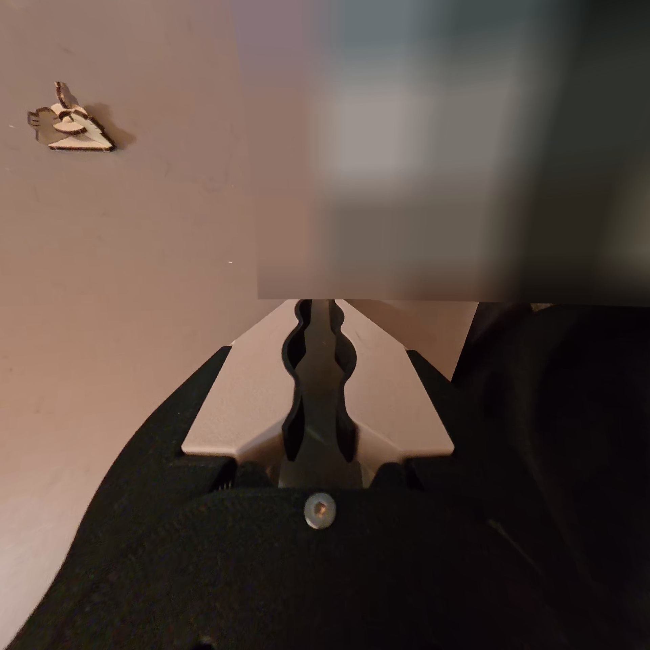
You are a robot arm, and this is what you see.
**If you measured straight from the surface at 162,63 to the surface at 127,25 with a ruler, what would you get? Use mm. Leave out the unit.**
33

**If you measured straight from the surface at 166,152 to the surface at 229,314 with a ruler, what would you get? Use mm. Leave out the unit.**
103

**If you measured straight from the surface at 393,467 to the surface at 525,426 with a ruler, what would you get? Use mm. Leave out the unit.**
145

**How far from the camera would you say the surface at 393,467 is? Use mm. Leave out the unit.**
60

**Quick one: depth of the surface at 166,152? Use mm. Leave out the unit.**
156

